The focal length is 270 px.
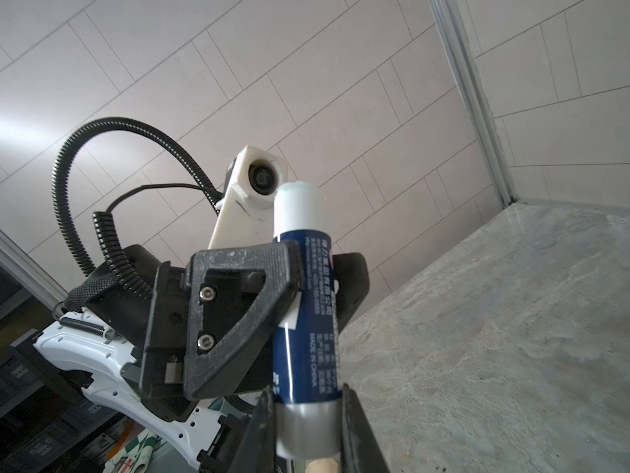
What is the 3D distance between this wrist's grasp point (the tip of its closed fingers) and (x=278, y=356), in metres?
0.020

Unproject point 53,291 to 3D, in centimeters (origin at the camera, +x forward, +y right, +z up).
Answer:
(57.9, -58.6, -11.5)

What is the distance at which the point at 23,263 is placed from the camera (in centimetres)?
55.3

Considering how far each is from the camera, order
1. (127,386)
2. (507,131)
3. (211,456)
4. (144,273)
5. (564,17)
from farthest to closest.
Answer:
(507,131) > (564,17) > (211,456) > (127,386) > (144,273)

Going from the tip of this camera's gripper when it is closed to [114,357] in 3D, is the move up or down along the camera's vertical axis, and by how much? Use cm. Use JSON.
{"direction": "down", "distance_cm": 6.5}

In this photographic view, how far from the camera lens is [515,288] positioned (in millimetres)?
475

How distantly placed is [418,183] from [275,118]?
1.267 feet

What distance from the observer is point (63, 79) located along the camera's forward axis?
0.533 m

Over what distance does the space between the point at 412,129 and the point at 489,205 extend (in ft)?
0.984

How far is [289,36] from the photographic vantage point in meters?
0.590

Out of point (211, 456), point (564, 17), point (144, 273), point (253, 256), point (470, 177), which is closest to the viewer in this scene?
point (253, 256)

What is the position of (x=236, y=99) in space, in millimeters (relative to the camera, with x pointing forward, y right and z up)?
(596, -173, 276)

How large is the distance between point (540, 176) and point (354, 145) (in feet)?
1.406

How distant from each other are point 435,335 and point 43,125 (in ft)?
2.821

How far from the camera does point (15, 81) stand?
0.519 meters

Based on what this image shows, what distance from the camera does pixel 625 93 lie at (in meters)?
0.431

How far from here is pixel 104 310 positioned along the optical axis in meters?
0.189

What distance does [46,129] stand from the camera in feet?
1.770

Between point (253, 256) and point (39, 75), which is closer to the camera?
point (253, 256)

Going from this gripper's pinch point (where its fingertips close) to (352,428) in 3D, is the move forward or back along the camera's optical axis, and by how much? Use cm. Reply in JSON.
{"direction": "back", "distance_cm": 2.2}

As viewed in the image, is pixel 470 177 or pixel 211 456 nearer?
pixel 211 456

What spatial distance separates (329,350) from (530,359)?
0.426 m

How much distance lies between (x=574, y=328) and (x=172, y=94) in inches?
31.57

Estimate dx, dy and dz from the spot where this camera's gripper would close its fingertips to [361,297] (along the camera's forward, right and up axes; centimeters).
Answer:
(1.5, 2.1, 3.3)

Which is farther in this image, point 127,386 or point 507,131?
point 507,131

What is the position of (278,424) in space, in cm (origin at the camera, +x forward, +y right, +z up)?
(8.3, -1.2, -5.7)

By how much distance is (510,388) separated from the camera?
35.3cm
